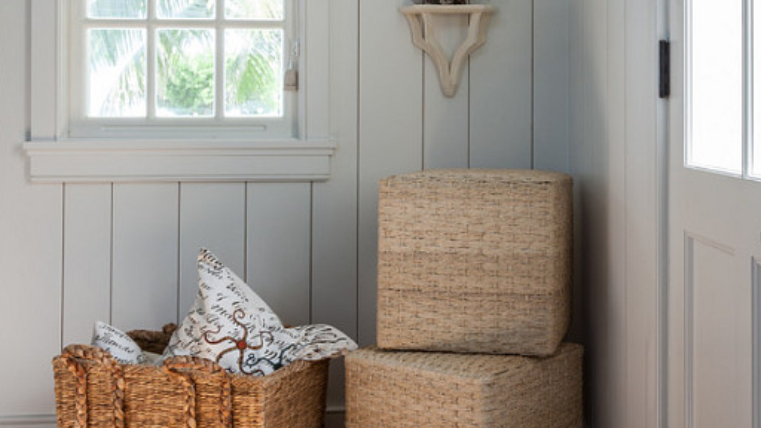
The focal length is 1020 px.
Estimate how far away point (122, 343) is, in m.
2.51
